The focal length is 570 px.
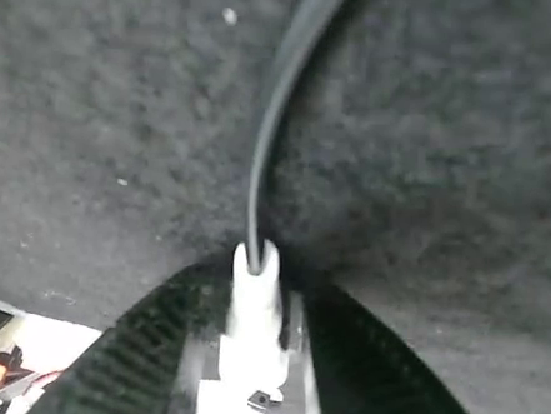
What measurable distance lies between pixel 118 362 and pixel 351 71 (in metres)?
0.066

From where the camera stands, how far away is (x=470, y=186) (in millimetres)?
74

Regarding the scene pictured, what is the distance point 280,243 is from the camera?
110mm

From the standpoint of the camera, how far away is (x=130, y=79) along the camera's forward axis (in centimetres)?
8.0

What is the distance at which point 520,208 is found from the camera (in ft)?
0.245

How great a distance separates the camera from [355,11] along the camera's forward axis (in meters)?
0.057

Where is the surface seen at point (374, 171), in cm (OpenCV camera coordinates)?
(1.4, -0.5, 7.9)

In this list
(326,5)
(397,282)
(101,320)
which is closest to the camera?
(326,5)

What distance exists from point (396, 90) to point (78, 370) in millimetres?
70

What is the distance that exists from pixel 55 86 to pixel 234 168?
3.0 centimetres

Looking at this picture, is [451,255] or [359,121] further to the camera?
[451,255]

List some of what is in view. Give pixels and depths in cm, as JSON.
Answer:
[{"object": "white plug", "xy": [253, 339], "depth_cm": 12.6}]

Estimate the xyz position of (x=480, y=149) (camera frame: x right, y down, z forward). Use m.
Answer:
(0.024, -0.007, 0.068)

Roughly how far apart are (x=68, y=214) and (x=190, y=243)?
3.2 cm

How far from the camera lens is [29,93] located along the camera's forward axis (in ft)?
0.301

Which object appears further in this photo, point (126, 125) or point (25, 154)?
point (25, 154)

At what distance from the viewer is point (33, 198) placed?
13.2 cm

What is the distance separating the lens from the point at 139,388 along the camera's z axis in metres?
0.094
